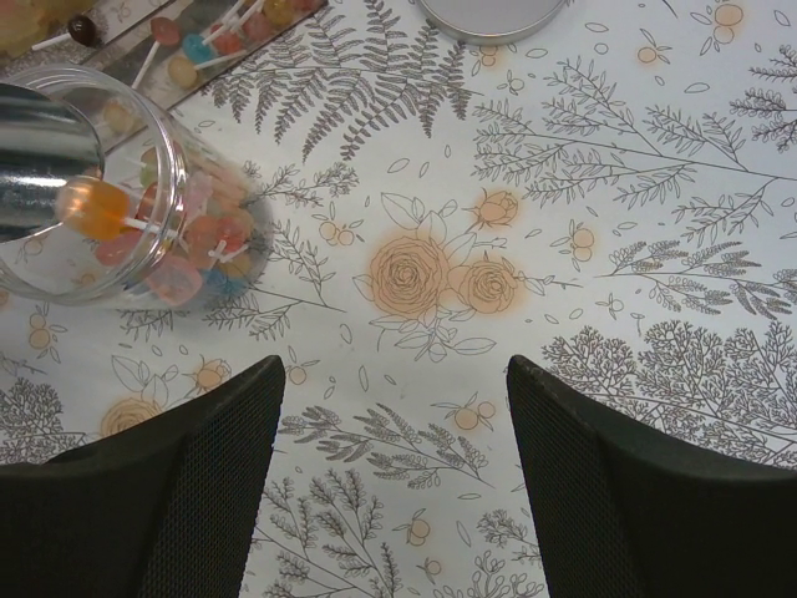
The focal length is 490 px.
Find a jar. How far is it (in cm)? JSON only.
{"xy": [201, 252], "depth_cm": 20.0}
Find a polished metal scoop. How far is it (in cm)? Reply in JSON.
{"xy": [51, 146], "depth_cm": 16.1}
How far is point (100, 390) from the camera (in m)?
0.27
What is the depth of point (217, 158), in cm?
22.3
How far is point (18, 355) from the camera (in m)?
0.27
